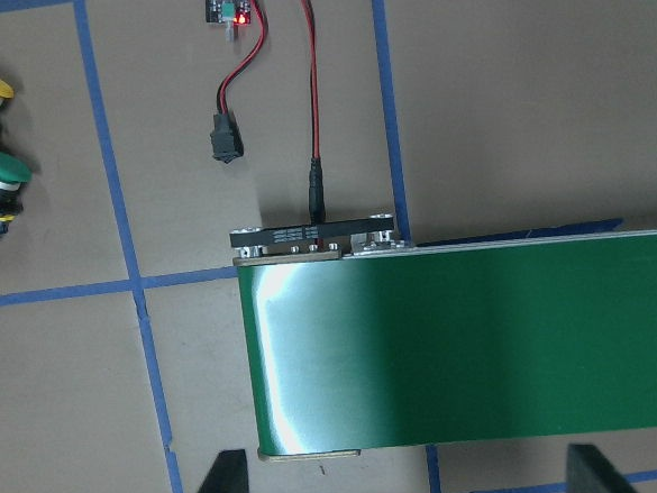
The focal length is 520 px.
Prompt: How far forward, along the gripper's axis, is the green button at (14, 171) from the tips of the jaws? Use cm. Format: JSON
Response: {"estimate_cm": 26.8}

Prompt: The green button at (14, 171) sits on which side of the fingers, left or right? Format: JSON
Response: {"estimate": "left"}

